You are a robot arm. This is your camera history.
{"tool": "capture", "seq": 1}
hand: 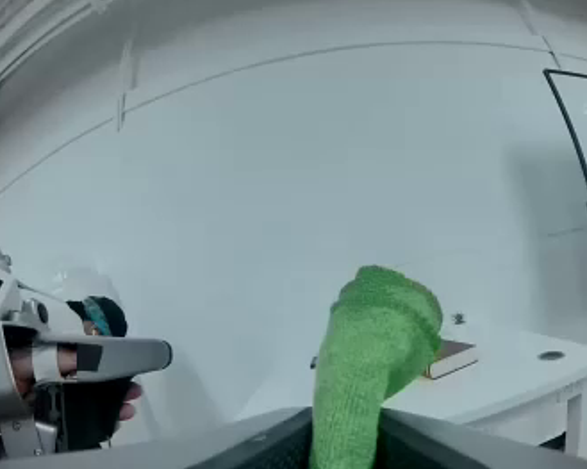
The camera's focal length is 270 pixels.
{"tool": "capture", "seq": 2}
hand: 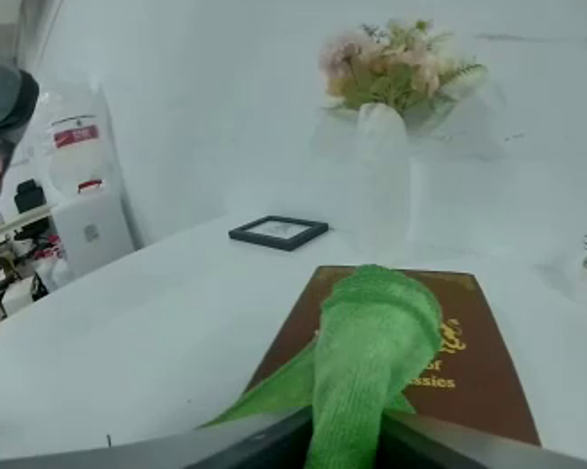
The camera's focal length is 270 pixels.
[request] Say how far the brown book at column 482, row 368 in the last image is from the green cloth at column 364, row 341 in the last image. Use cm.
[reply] 10.1 centimetres
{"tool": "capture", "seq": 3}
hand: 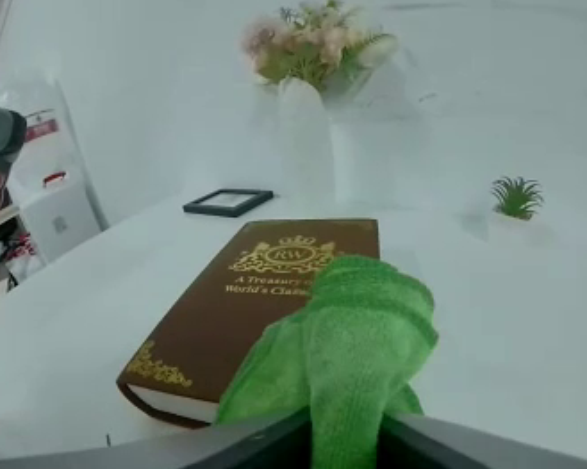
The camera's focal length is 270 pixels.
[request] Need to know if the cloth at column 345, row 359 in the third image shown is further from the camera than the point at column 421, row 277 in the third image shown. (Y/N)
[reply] N
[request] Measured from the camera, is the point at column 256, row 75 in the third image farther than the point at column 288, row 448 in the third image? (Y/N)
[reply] Y
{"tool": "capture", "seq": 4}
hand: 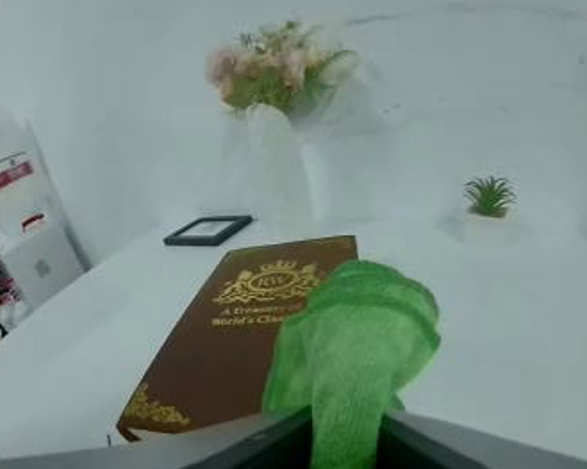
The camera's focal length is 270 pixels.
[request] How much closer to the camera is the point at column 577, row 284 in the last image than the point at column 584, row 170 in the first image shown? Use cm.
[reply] 47.4 centimetres
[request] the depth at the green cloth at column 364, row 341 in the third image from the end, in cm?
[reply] 8.1 centimetres
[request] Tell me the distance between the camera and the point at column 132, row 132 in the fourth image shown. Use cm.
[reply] 64.6 centimetres
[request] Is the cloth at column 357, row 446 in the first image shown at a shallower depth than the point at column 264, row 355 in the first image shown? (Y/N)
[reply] Y
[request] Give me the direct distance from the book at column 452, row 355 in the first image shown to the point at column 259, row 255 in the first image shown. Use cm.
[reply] 80.0 centimetres
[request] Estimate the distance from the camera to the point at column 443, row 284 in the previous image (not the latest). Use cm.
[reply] 24.1 centimetres
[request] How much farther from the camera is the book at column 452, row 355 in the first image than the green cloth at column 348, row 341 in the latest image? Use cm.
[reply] 46.5 centimetres
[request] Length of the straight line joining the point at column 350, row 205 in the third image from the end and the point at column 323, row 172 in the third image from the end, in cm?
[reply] 7.9 centimetres
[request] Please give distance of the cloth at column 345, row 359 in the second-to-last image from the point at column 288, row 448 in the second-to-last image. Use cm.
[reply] 3.4 centimetres
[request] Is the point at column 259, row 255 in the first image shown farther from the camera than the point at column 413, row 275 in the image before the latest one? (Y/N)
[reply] Y
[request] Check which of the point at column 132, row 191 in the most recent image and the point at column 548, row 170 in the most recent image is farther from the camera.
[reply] the point at column 132, row 191 in the most recent image
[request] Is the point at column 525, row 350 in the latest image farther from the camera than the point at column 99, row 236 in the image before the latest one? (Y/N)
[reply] N
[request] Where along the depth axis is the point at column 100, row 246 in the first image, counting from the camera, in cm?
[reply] 126.3 centimetres
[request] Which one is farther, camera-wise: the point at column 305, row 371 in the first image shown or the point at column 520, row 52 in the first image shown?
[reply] the point at column 520, row 52 in the first image shown
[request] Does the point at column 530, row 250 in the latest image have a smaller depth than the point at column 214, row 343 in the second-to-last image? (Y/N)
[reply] N
